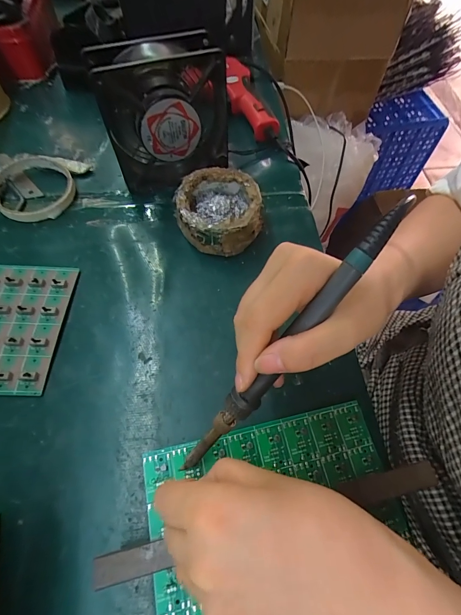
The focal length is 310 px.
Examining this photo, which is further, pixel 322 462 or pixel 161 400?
pixel 161 400

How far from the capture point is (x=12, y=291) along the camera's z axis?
30.0 centimetres

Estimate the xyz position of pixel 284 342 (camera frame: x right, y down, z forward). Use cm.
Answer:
(2.8, 1.9, 16.1)

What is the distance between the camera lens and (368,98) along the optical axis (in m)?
0.838

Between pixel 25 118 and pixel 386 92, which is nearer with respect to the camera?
pixel 25 118

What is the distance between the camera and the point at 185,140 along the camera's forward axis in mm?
338

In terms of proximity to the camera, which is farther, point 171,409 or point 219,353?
point 219,353

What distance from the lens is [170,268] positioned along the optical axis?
31.7cm

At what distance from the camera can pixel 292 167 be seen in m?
0.393

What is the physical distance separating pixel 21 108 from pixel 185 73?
0.919ft

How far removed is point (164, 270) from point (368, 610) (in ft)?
0.936

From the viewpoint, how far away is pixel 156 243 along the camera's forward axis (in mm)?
331

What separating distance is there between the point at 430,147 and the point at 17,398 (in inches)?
51.11

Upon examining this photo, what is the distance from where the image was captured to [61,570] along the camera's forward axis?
197 millimetres

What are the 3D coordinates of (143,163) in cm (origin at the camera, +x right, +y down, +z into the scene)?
(-10.1, -16.6, 38.1)

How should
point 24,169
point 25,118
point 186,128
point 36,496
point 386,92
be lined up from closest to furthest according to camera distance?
point 36,496
point 186,128
point 24,169
point 25,118
point 386,92

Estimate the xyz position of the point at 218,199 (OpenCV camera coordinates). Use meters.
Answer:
(-0.011, -0.106, 0.318)

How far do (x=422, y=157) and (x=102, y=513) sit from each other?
1.308 m

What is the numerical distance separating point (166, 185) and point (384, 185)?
1.042 m

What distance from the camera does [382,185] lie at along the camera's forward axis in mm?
1139

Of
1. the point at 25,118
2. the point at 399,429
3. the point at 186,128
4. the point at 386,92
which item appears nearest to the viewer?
the point at 399,429

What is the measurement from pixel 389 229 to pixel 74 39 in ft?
1.586

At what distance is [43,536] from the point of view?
8.13 inches
